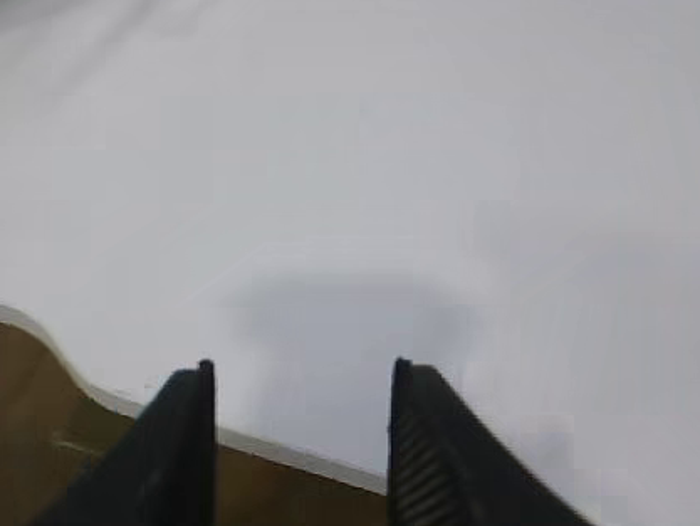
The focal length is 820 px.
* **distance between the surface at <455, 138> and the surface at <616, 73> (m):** 0.114
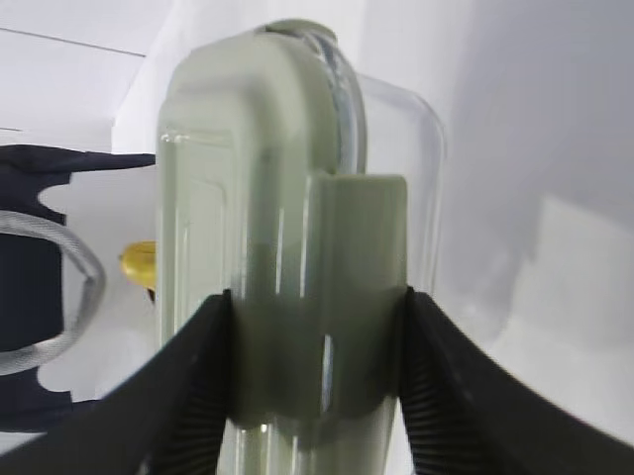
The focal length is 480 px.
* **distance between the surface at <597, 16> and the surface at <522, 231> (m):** 0.069
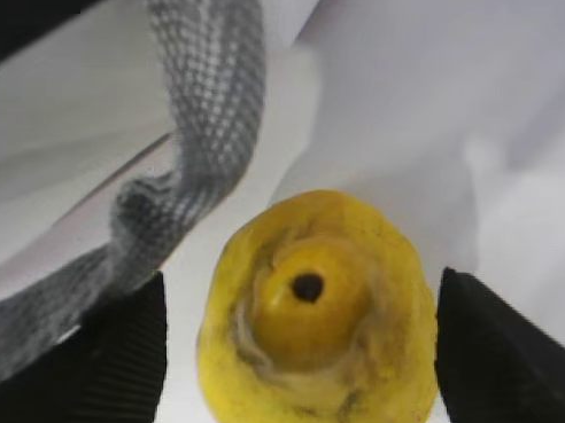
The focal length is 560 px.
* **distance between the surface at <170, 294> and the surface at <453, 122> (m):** 0.116
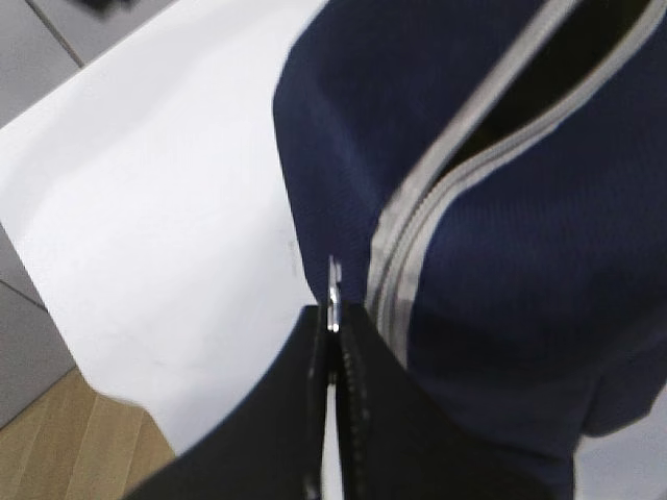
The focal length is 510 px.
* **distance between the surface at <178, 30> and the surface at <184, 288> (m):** 0.411
